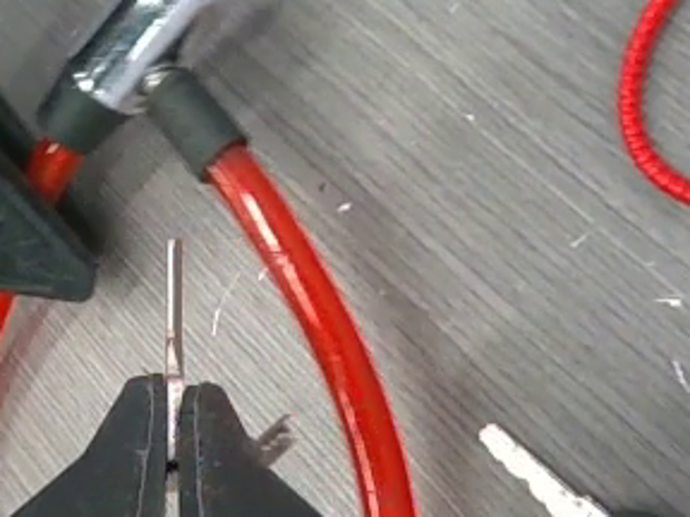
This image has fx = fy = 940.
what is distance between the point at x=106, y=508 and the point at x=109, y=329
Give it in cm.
Approximately 20.8 centimeters.
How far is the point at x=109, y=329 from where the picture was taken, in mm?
Close to 290 millimeters.
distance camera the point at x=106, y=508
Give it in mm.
About 88 millimeters.
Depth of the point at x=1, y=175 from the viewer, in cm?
Somewhere near 24.5 centimeters.
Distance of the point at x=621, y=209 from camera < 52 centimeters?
yep
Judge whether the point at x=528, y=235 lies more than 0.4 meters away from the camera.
nope
